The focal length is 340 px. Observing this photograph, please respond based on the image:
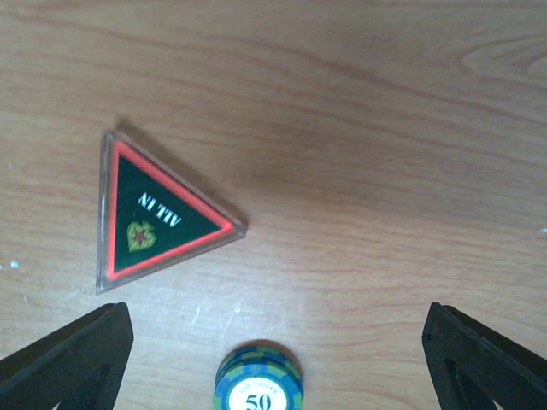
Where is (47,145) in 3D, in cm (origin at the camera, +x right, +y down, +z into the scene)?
(-9.6, -2.5, 14.0)

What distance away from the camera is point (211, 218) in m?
0.139

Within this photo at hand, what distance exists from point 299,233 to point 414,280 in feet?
0.181

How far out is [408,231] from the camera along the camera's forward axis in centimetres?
14.3

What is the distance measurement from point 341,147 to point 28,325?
0.540ft

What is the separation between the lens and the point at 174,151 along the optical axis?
139 mm

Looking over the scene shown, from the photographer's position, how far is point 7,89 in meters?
0.136

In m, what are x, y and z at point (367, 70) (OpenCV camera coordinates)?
(0.037, -0.053, 0.132)

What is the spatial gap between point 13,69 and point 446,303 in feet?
0.685

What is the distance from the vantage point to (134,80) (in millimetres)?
134

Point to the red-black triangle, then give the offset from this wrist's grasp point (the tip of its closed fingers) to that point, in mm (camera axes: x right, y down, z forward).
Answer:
[158, 214], offset (-49, -30, 44)

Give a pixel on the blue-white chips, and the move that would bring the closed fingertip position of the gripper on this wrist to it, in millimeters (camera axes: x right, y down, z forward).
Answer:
[257, 385], offset (-8, 46, 52)

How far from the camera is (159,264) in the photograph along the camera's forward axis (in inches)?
5.66

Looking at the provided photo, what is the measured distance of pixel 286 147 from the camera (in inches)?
5.43

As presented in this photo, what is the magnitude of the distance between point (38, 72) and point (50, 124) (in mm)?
21

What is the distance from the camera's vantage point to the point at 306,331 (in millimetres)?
153
